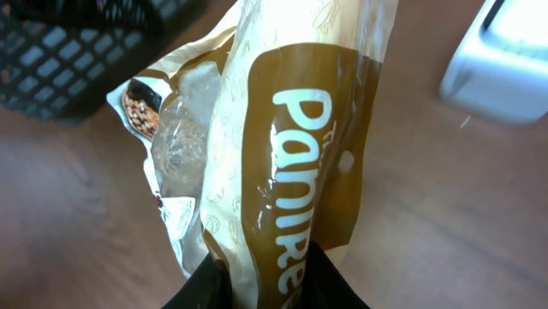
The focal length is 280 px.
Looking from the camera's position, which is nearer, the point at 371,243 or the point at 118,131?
the point at 371,243

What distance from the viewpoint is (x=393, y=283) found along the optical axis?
0.242 meters

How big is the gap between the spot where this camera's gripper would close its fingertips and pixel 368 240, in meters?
0.197

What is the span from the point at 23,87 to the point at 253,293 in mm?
460

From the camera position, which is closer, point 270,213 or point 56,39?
point 270,213

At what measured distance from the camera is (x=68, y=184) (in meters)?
0.409

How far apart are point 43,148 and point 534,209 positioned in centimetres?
65.2

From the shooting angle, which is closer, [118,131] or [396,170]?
[396,170]

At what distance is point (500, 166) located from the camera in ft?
0.845

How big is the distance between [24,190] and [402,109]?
55.9 cm

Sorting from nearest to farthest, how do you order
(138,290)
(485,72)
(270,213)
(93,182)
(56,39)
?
(270,213) < (485,72) < (138,290) < (56,39) < (93,182)

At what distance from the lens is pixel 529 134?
26.2 centimetres

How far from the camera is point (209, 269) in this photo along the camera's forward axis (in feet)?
0.230

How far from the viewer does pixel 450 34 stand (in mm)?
333

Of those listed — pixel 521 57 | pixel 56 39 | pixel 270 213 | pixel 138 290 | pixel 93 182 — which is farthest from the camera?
pixel 93 182

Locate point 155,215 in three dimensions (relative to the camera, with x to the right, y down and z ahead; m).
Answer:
(-0.144, 0.077, 0.343)

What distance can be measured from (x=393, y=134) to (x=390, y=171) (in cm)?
4.3

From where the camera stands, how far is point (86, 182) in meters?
0.401

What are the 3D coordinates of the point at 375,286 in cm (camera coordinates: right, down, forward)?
(9.2, 11.7, 24.4)

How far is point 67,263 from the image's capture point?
0.350 m

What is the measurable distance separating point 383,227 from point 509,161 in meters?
0.133

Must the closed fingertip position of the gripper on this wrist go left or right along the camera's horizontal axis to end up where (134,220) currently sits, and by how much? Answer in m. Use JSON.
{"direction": "left", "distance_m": 0.173}

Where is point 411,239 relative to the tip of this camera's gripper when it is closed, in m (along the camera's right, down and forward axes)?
(0.128, 0.043, 0.158)

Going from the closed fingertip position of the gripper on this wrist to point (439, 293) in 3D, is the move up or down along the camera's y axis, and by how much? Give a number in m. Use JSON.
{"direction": "down", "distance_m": 0.082}

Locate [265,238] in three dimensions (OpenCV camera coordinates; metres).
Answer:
(-0.002, 0.020, 0.067)

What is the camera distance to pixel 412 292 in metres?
0.235

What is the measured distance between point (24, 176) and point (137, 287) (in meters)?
0.307
